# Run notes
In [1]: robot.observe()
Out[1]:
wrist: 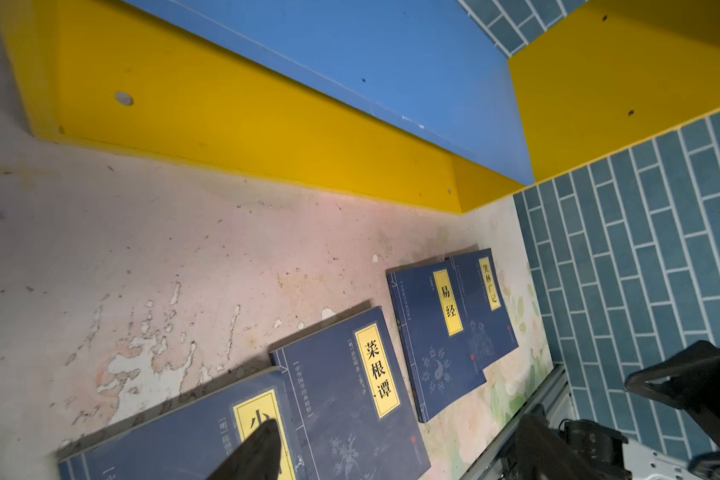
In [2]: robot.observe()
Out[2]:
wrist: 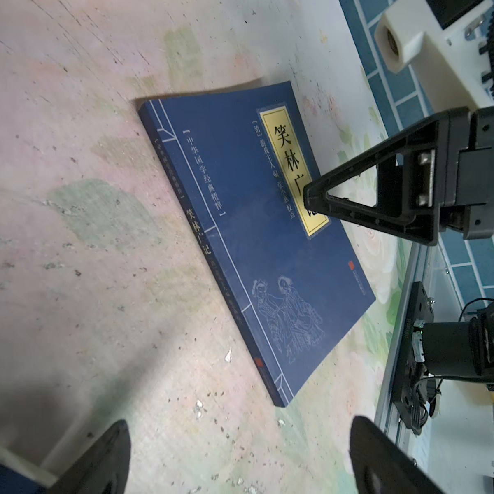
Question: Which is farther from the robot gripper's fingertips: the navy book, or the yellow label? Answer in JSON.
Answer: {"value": "yellow label"}

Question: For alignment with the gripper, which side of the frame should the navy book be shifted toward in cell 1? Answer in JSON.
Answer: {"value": "right"}

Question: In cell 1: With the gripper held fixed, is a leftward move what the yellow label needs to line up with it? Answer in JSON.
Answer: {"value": false}

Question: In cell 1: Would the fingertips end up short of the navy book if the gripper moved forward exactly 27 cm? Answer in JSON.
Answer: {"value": false}

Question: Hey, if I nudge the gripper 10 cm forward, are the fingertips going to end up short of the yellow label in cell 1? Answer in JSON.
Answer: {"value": true}

